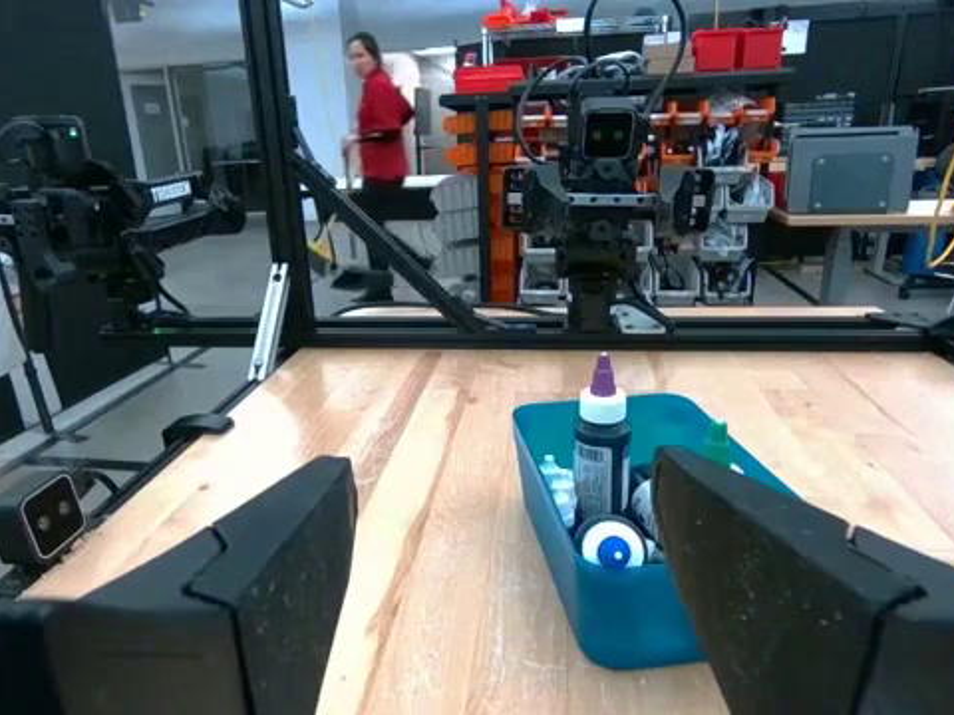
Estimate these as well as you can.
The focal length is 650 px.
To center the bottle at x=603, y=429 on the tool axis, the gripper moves 2.9 inches right and 3.8 inches down.
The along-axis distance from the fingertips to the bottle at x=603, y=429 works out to 8.1 inches.
